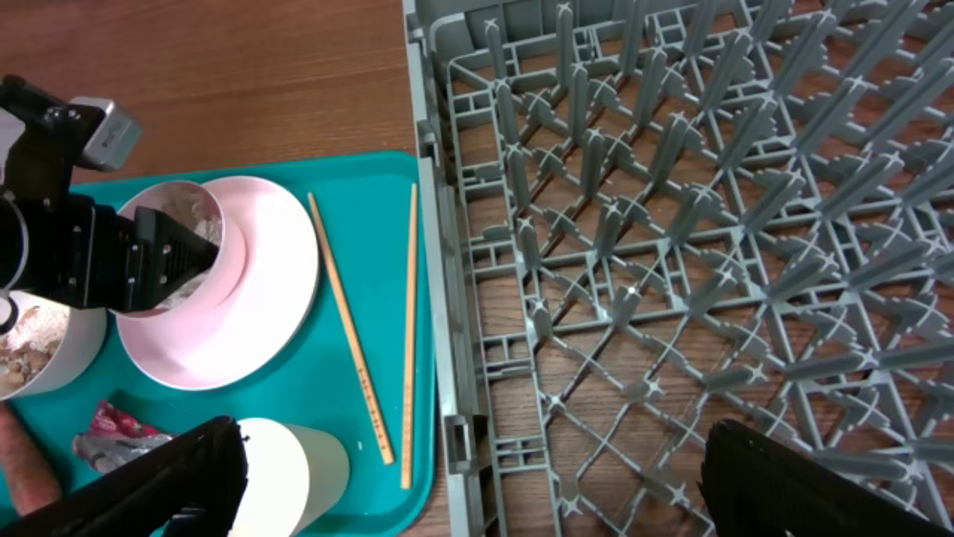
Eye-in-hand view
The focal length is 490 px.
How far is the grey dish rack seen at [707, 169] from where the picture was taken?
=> 372 mm.
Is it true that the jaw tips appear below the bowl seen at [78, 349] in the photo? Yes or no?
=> Yes.
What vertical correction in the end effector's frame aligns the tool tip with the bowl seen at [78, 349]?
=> Move 155 mm down.
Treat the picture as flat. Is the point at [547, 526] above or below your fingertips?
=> In the picture, the point at [547, 526] is below the fingertips.
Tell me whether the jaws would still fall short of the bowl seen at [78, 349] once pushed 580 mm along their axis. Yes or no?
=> no
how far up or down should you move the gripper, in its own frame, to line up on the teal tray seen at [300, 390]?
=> Move 176 mm down.
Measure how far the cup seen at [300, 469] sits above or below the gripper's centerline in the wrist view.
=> Should be 150 mm down.
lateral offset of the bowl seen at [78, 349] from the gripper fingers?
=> Looks like 326 mm left.
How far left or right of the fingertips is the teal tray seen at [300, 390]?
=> Estimate: 138 mm left.
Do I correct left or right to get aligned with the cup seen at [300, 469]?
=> Left, no doubt.
